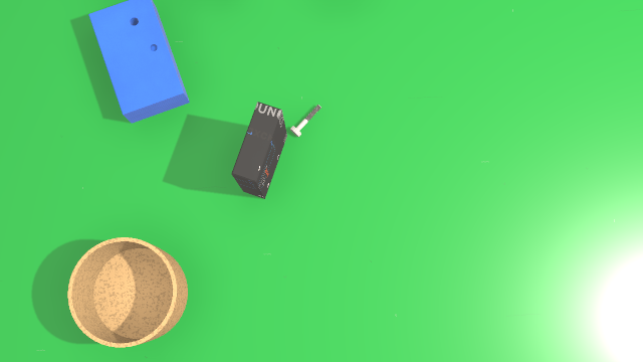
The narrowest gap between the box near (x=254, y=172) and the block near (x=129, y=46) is 7cm.
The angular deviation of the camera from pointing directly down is 9°.
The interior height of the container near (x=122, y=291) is 5cm.
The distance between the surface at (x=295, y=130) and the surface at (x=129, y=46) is 15cm.
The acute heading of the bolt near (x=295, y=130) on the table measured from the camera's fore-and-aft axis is 43°.
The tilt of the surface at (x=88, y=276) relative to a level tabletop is 88°.
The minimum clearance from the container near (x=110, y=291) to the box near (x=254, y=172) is 7cm.
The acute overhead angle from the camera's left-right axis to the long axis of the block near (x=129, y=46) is 70°.
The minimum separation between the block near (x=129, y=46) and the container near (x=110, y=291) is 10cm.
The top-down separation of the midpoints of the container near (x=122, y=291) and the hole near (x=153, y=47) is 19cm.
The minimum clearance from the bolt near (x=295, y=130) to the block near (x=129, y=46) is 9cm.
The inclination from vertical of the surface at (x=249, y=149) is 90°.
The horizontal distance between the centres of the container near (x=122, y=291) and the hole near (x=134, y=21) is 21cm.
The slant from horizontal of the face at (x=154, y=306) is 0°.
